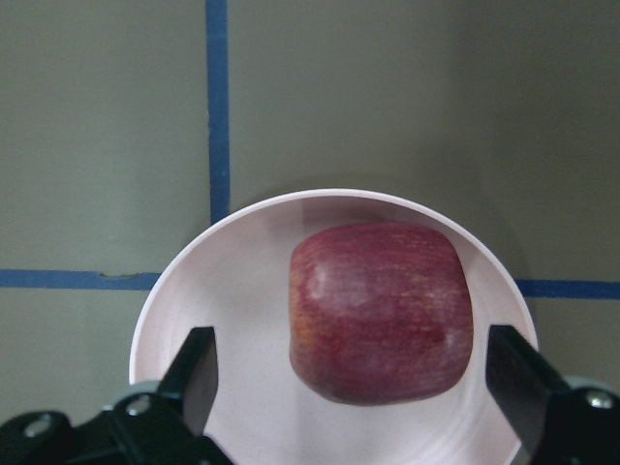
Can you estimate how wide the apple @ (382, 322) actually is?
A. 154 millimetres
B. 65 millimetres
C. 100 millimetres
B. 65 millimetres

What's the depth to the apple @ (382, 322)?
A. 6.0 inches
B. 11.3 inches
A. 6.0 inches

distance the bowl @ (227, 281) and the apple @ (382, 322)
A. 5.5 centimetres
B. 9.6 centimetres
B. 9.6 centimetres

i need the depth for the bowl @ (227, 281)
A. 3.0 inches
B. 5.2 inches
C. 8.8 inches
C. 8.8 inches

